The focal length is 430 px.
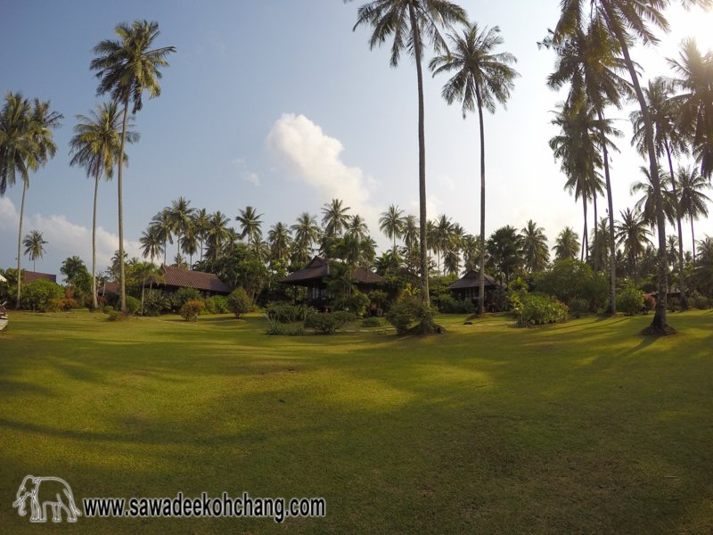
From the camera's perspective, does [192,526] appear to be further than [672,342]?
No

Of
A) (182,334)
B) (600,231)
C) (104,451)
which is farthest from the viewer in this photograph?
(600,231)

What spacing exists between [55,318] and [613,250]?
3330 centimetres

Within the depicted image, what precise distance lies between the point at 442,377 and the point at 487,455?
4.02 meters

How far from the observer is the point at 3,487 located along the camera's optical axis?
4602mm

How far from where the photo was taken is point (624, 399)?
7457 mm

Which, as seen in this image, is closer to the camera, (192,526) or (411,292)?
(192,526)

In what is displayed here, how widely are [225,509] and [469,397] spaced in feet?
15.6

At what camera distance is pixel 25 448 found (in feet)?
18.0

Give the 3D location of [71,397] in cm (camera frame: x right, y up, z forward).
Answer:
(-497, -226, 751)

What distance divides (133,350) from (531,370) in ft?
35.1

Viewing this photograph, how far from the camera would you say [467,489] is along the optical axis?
474cm

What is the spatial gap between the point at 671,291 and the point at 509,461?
52.8 m

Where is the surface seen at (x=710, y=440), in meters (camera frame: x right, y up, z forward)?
(4.62, -2.26, 5.61)

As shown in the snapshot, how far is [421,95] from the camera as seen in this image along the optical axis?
64.3ft

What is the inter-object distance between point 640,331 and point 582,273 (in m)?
15.7

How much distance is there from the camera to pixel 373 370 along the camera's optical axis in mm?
10469

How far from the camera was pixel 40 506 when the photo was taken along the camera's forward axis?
14.5ft

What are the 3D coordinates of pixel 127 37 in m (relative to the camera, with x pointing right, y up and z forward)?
(-13.39, 13.39, 25.08)

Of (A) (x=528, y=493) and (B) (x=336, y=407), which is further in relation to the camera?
(B) (x=336, y=407)

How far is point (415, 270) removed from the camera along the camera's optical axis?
3759 cm

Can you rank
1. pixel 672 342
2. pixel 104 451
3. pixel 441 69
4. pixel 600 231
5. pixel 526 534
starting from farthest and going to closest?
pixel 600 231 > pixel 441 69 > pixel 672 342 > pixel 104 451 > pixel 526 534

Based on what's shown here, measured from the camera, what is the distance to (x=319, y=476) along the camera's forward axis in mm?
5000
